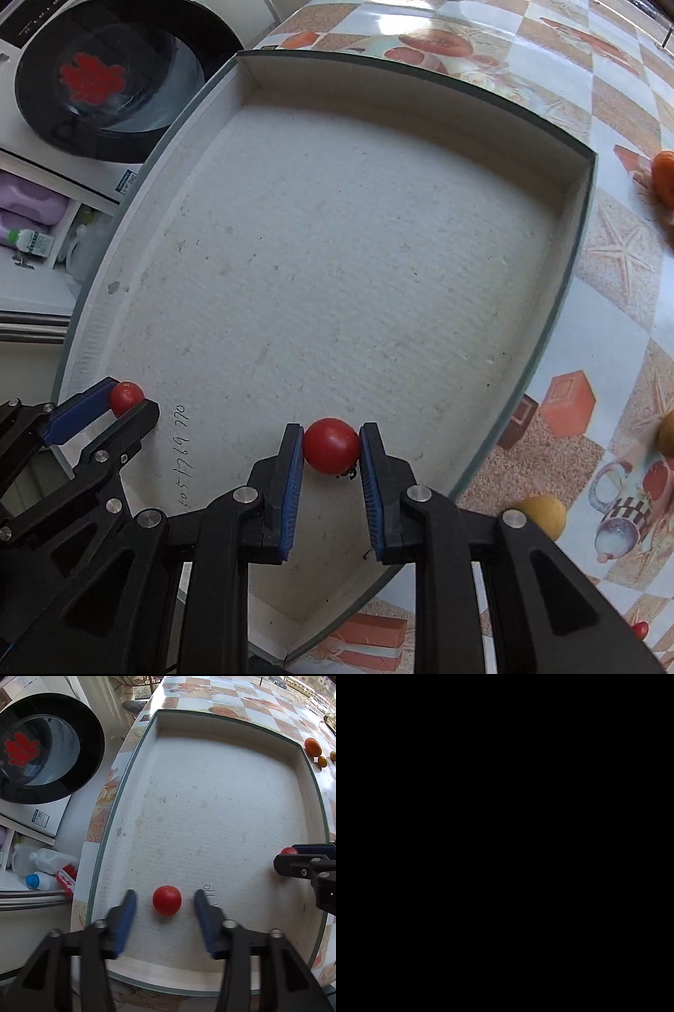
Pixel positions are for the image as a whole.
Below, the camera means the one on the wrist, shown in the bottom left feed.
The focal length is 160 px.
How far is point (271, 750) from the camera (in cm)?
15.7
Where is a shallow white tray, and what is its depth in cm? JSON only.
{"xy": [215, 731], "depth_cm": 16.5}
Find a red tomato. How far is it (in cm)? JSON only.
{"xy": [167, 900], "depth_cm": 11.3}
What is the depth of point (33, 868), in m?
0.57
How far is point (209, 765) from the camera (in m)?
0.16
